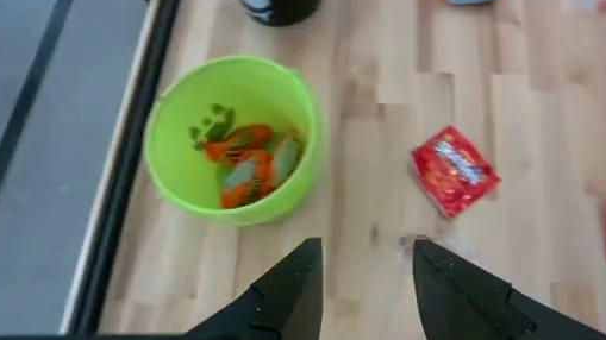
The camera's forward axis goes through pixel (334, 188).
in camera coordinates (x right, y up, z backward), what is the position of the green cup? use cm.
[-8.3, 10.0, -37.2]
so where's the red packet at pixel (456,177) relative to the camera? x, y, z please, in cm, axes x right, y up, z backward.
[12.9, 1.1, -40.7]
